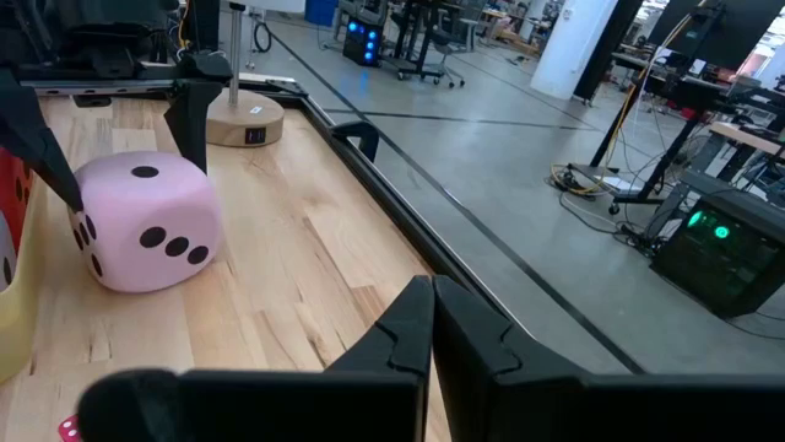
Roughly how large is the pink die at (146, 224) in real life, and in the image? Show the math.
Physical size ≈ 10.2 cm
Edge pixels: (132, 152), (159, 287)
Apparent size = sqrt((159 - 132)^2 + (287 - 152)^2) = 138 px
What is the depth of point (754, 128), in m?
2.07
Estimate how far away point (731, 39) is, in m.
2.24
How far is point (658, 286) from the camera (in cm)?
225.9
